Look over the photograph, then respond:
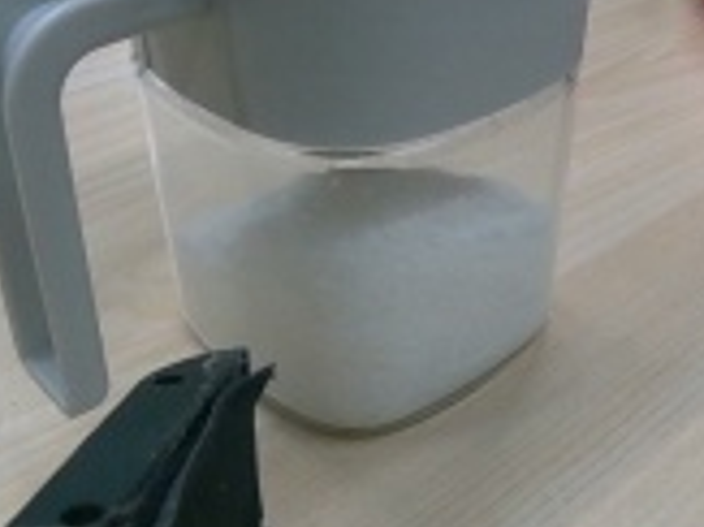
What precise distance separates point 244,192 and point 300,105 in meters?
0.027

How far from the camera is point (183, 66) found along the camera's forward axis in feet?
0.520

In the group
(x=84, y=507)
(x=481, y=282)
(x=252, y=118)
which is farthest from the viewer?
(x=481, y=282)

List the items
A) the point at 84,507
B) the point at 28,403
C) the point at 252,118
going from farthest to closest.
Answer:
the point at 28,403, the point at 252,118, the point at 84,507

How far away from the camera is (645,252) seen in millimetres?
242

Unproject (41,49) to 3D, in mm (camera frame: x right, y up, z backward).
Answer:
(-41, 28, -135)

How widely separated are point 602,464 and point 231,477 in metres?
0.111

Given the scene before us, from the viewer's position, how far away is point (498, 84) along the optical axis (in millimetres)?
155

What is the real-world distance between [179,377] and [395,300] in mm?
79

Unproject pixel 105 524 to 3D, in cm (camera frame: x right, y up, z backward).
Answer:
(-1.8, -2.0, -7.1)

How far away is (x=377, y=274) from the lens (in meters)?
0.170

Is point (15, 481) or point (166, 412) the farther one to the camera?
point (15, 481)

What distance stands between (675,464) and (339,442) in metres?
0.069

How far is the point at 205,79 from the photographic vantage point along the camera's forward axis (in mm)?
156

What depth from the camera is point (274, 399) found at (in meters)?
0.202

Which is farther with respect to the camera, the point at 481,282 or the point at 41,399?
the point at 41,399

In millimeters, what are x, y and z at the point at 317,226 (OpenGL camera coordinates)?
(-5, 6, -165)

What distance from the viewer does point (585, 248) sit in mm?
244

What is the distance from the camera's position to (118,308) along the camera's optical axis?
230 millimetres

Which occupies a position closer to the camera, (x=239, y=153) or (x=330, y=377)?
(x=239, y=153)

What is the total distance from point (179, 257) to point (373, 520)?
70 millimetres

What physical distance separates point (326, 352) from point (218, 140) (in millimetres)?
44

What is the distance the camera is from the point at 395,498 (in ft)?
0.587
